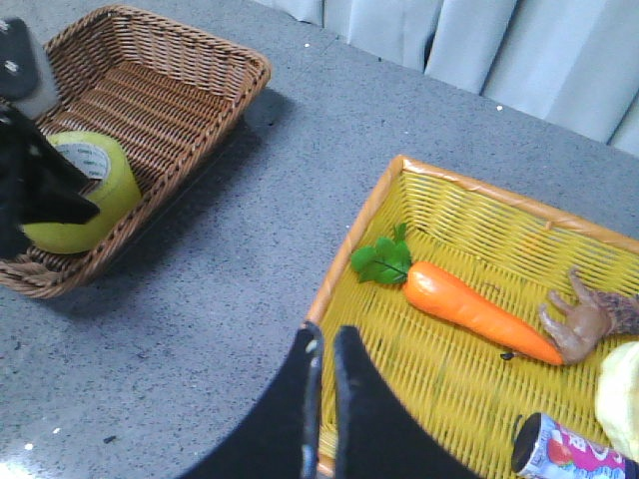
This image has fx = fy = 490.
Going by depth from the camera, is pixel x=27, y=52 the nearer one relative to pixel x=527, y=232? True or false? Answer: true
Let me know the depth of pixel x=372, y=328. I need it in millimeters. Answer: 425 millimeters
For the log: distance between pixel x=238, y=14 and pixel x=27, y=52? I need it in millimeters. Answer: 471 millimeters
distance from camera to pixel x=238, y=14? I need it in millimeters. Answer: 709 millimeters
